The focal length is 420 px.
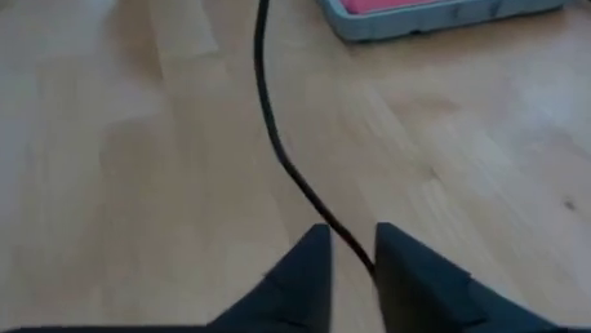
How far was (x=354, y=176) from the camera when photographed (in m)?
0.227

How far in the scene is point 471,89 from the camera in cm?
26.9

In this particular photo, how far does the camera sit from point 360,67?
0.290m

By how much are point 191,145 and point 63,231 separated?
0.080 meters

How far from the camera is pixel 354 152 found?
9.36 inches

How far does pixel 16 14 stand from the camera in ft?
1.217

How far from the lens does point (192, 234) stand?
209 mm

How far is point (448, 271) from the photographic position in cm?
7.5

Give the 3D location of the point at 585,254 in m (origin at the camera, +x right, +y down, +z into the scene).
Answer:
(0.134, 0.041, 0.187)

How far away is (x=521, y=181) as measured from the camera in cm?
21.7

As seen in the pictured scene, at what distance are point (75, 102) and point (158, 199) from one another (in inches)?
4.40

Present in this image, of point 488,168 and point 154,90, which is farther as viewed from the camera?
point 154,90

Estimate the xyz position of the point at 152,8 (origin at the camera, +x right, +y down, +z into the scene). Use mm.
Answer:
(-121, -135, 363)

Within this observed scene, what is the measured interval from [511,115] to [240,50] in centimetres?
19.1

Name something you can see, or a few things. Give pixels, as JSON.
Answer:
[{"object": "thin black cord", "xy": [276, 142]}]

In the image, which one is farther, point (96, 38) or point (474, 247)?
point (96, 38)

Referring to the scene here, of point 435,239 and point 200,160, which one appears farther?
point 200,160

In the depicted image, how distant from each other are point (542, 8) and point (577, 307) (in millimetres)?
245
